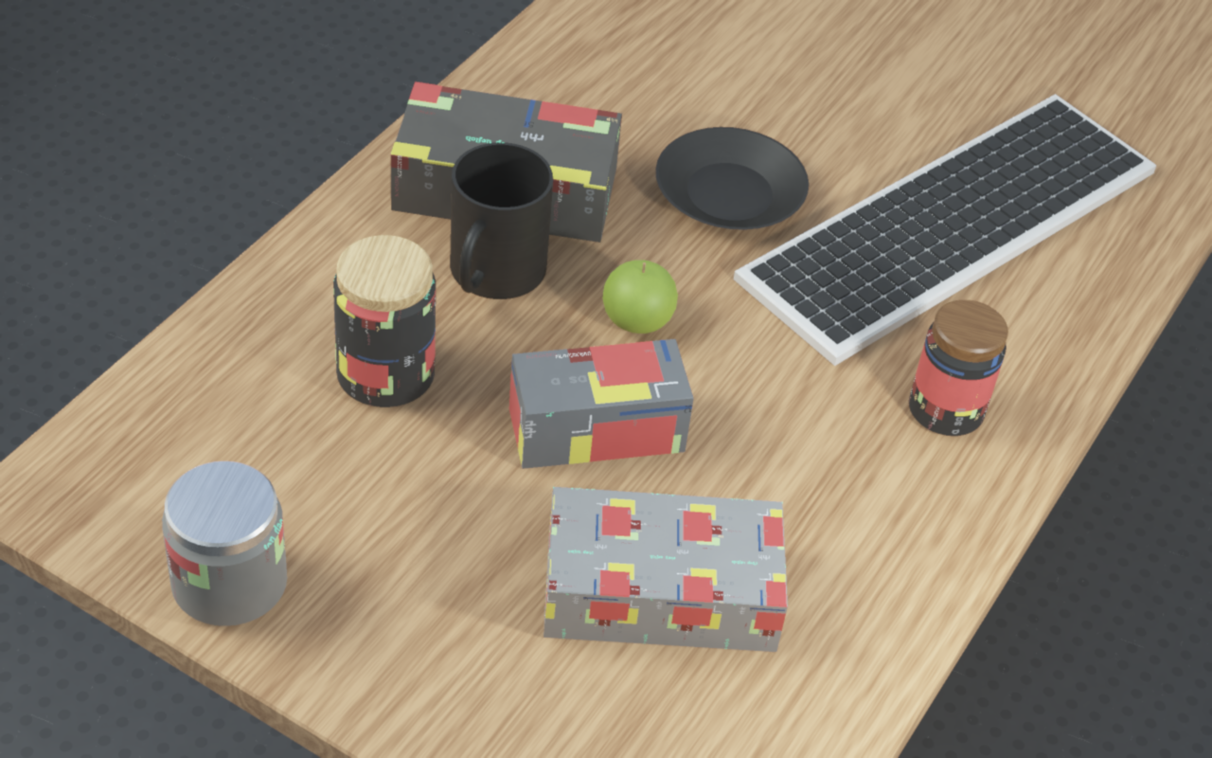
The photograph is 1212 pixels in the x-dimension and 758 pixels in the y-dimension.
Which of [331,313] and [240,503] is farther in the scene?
[331,313]

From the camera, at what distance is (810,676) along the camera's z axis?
1.471 meters

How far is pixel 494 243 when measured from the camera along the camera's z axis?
5.469ft

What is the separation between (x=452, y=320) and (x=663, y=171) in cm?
26.5

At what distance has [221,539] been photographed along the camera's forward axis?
1393mm

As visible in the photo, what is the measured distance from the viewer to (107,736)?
211.4 centimetres

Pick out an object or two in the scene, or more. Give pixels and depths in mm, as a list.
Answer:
- jar (958, 368): 1580 mm
- keyboard (941, 227): 1797 mm

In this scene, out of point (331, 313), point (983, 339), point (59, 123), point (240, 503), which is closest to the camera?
point (240, 503)

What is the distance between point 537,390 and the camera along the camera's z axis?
5.100ft

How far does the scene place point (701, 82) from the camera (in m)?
1.942

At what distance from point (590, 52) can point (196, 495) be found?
736 mm

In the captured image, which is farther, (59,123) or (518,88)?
(59,123)

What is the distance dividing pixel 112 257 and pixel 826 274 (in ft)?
3.987

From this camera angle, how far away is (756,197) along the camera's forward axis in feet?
5.991

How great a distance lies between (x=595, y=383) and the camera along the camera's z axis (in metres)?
1.565

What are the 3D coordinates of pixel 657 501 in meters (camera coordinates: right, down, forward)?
(0.039, 0.094, 1.498)

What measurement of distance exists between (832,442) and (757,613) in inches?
9.21

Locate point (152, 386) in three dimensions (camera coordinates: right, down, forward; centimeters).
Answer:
(-37.3, 0.6, 161.7)
